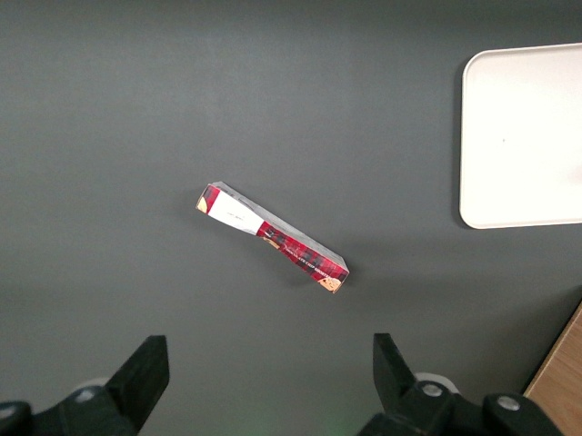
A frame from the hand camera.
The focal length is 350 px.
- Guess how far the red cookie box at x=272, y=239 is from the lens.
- The depth is 494 millimeters.
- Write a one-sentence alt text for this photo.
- A narrow red plaid box lies on a grey surface near a white tray, with black gripper fingers at the bottom edge.
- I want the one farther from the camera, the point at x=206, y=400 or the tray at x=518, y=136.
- My answer is the point at x=206, y=400.
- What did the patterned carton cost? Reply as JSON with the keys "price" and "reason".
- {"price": null, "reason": "The photo doesn't show what it cost."}
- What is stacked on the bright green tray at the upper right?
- The tray at the upper right is white, not bright green, and nothing is stacked on the part in view.
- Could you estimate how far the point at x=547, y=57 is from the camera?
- It's 516 millimeters away.
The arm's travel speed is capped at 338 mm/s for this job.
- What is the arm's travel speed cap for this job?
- 338 mm/s
